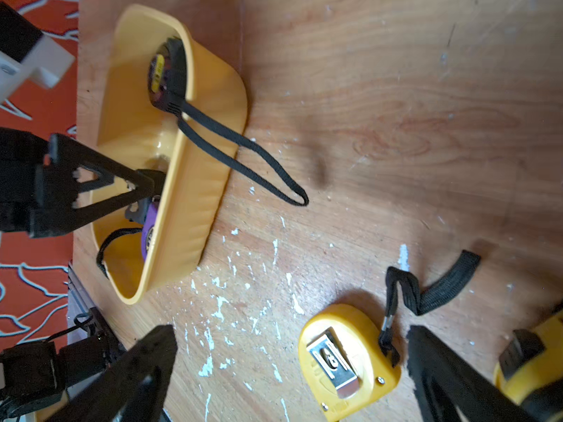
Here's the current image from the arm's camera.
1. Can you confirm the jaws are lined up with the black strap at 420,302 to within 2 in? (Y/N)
N
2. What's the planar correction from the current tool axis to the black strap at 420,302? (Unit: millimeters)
72 mm to the right; 20 mm down
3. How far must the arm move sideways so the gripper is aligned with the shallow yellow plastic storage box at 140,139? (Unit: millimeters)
192 mm to the left
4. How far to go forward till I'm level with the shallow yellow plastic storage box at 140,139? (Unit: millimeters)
~231 mm
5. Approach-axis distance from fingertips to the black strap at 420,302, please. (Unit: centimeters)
~3.7 cm
